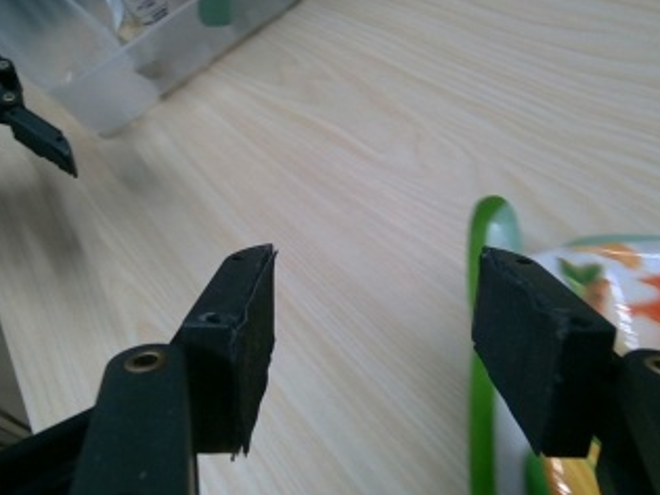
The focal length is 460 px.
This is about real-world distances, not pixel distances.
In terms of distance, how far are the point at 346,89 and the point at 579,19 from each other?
5.81 inches

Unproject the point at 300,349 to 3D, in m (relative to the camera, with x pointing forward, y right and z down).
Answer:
(0.207, -0.013, 0.046)

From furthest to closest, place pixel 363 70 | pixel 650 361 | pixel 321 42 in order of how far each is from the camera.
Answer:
pixel 321 42, pixel 363 70, pixel 650 361

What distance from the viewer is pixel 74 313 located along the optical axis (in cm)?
25.9

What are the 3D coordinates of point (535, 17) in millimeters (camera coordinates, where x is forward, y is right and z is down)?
(288, 131, -147)

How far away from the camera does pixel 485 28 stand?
11.68 inches

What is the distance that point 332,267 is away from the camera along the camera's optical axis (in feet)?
0.745

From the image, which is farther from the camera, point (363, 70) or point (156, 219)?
point (363, 70)

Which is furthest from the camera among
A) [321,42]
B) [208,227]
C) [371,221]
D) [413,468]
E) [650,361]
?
[321,42]

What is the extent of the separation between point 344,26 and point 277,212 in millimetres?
179

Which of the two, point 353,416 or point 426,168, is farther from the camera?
point 426,168

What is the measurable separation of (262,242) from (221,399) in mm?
181

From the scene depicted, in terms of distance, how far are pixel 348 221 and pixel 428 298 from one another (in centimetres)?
6.2

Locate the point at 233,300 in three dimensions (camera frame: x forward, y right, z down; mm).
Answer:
(76, -16, 9)

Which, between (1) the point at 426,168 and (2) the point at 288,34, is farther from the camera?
(2) the point at 288,34

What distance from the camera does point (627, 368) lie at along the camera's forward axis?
2.60 inches

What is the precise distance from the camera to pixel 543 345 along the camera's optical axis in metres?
0.073

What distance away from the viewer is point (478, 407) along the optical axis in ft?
0.456

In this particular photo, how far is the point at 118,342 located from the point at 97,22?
1.052 ft

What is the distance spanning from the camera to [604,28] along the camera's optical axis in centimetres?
26.5

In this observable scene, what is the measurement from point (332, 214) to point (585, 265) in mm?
135

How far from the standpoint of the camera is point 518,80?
261 millimetres

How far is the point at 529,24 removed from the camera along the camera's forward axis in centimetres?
28.6
